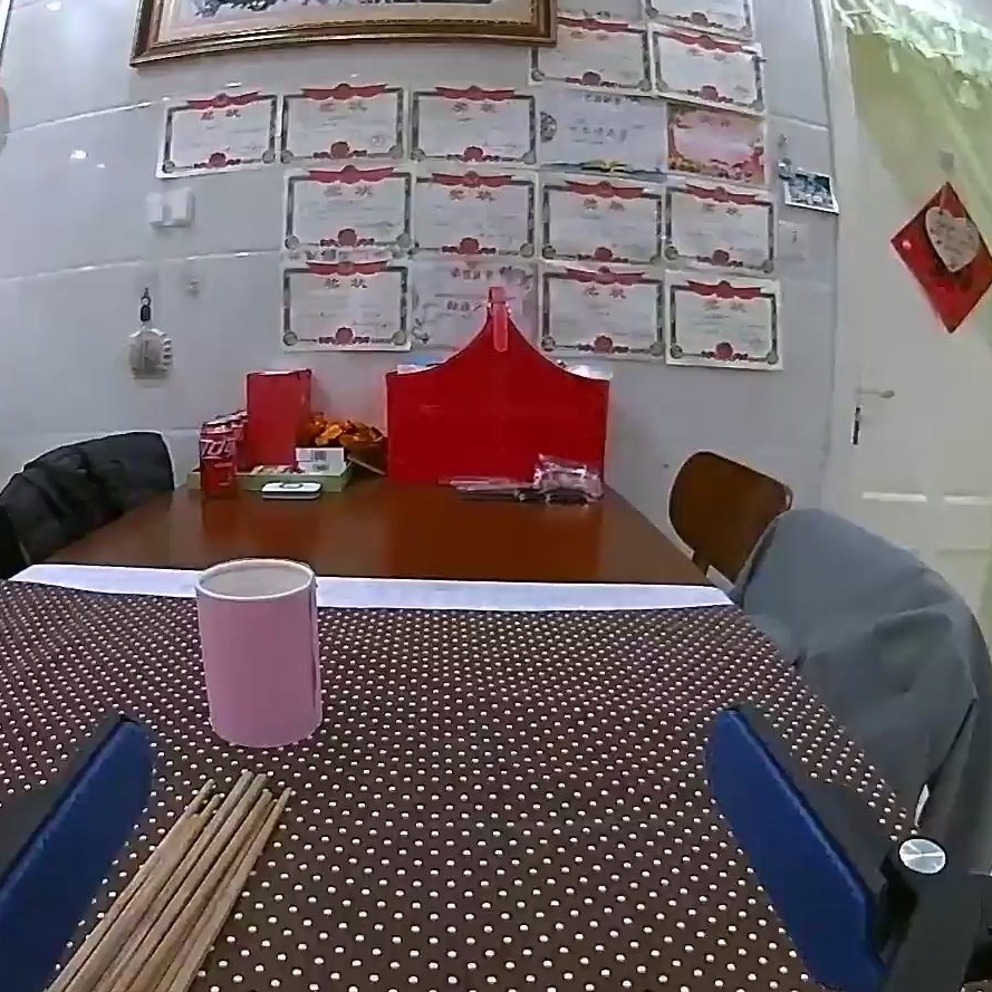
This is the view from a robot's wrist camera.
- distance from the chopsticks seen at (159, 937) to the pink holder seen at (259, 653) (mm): 175
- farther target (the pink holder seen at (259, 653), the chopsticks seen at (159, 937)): pink holder
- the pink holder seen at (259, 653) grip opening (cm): 6.9
